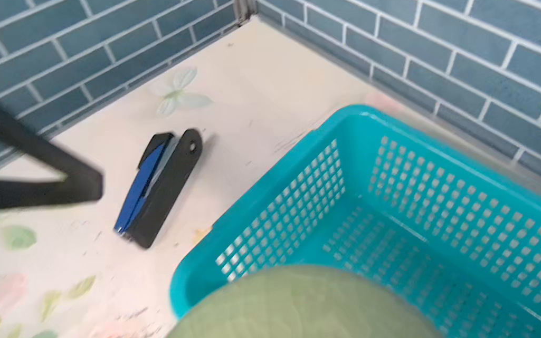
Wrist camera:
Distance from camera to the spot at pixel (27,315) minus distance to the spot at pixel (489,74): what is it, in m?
about -0.061 meters

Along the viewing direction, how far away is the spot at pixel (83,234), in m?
about 0.452 meters

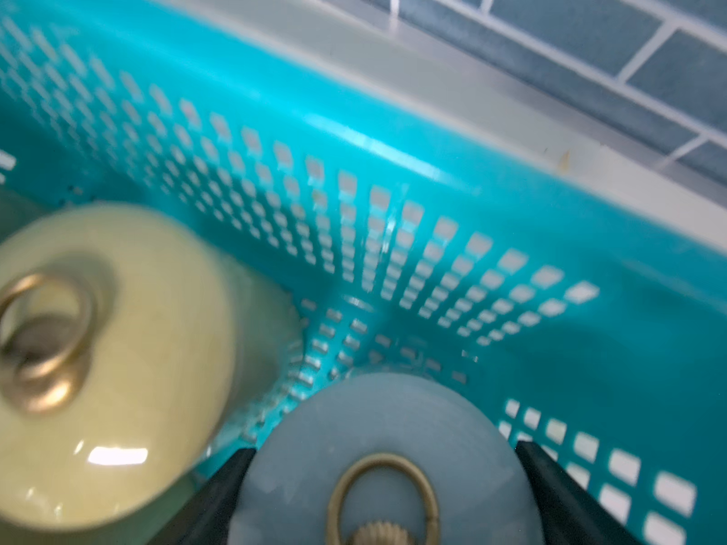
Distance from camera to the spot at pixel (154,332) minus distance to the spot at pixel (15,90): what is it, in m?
about -0.057 meters

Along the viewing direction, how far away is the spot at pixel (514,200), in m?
about 0.080 meters

